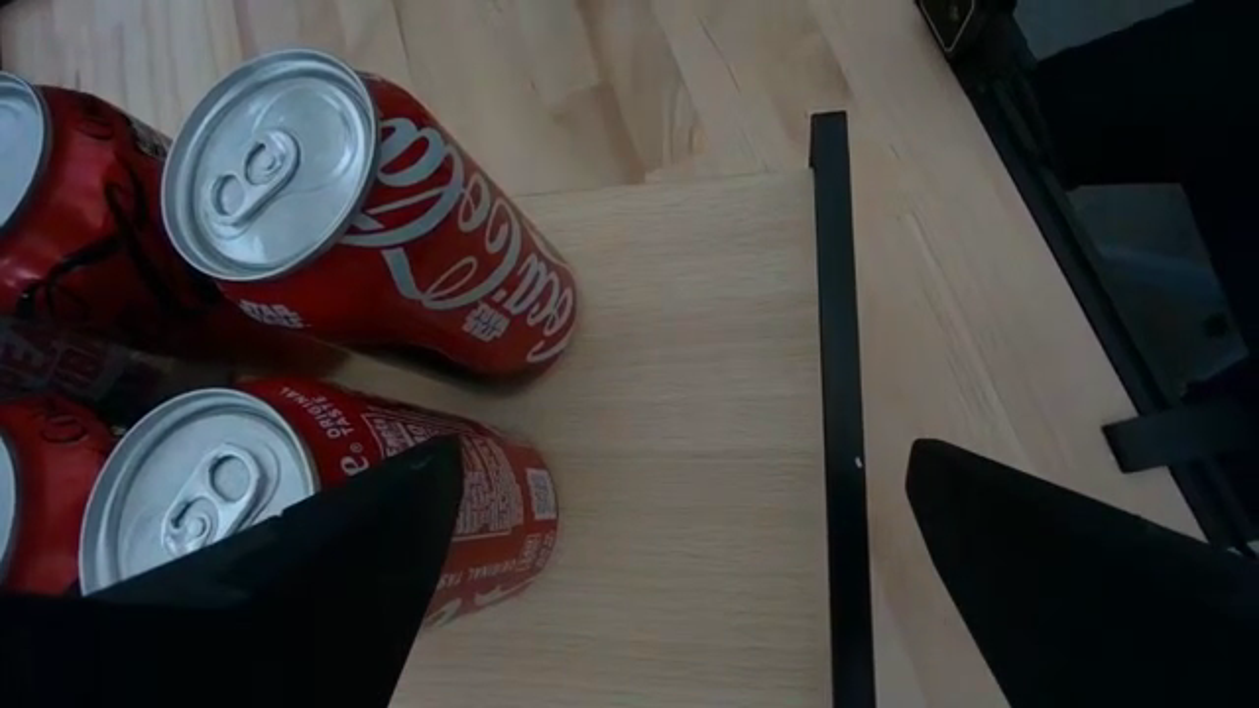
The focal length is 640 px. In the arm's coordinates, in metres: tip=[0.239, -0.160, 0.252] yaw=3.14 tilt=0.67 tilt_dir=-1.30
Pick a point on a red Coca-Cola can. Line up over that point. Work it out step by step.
Red Coca-Cola can: pixel (351, 229)
Where the gripper would land: (734, 509)
Error right in the image ≈ -0.066 m
Error up in the image ≈ 0.049 m
Image right, in the arm's axes = (cos(yaw), sin(yaw)) = (cos(3.14), sin(3.14)) = (-1.000, 0.002)
Image up, in the arm's axes = (-sin(yaw), cos(yaw)) = (-0.002, -1.000)
Move = error right × image right + error up × image up = -0.066 × (-1.000, 0.002) + 0.049 × (-0.002, -1.000) = (0.066, -0.049) m
Target = tip + move = (0.239, -0.160) + (0.066, -0.049) = (0.305, -0.209) m
Length of the move = √(0.066² + (-0.049)²) = 0.082 m
Lined up before the move (within 0.02 m)? 0.082 ≥ 0.02, so no
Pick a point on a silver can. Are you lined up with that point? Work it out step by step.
Silver can: pixel (207, 471)
Where the gripper would land: (734, 509)
Error right in the image ≈ -0.091 m
Error up in the image ≈ 0.002 m
Image right, in the arm's axes = (cos(yaw), sin(yaw)) = (cos(3.14), sin(3.14)) = (-1.000, 0.002)
Image up, in the arm's axes = (-sin(yaw), cos(yaw)) = (-0.002, -1.000)
Move = error right × image right + error up × image up = -0.091 × (-1.000, 0.002) + 0.002 × (-0.002, -1.000) = (0.091, -0.002) m
Target = tip + move = (0.239, -0.160) + (0.091, -0.002) = (0.330, -0.162) m
Length of the move = √(0.091² + (-0.002)²) = 0.091 m
Lined up (within 0.02 m)? 0.091 ≥ 0.02, so no
